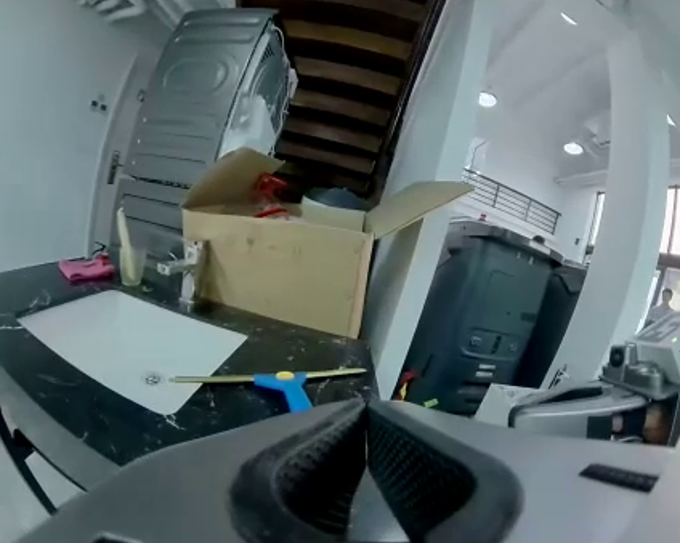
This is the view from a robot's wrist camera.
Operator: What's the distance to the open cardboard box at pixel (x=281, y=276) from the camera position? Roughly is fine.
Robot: ~60 centimeters
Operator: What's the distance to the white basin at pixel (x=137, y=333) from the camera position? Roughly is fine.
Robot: ~39 centimeters
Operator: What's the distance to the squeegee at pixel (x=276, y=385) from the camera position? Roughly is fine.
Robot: ~34 centimeters
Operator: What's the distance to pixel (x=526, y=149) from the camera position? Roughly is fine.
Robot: ~479 centimeters
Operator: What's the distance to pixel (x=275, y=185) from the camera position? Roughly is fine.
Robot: ~97 centimeters
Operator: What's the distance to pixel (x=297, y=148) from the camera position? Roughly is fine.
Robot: ~222 centimeters
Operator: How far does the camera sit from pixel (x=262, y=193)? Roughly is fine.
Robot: ~97 centimeters
